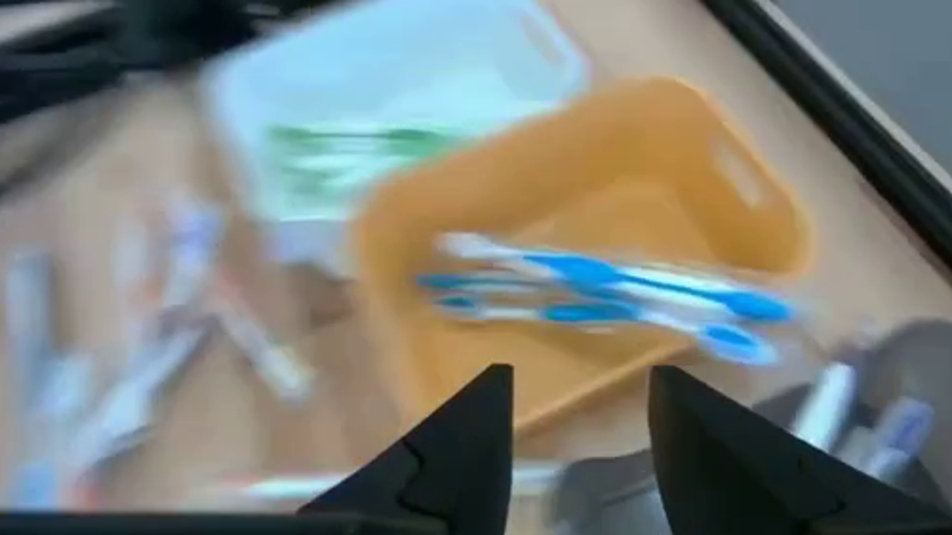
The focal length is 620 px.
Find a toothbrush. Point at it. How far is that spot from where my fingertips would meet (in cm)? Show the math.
Where the fingertips would meet: pixel (583, 389), depth ≈ 10.9 cm
Toothbrush: pixel (703, 292), depth ≈ 28.1 cm
Forward = object depth - fingertip depth = 28.1 - 10.9 = 17.2 cm
Right of the fingertips ≈ 7.1 cm
Down from the fingertips ≈ -1.5 cm
Distance = sqrt(forward^2 + right^2 + down^2) = sqrt(17.2^2 + 7.1^2 + (-1.5)^2) = 18.7 cm
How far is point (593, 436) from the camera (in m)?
0.326
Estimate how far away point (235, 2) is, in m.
0.484
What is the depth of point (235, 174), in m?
0.433
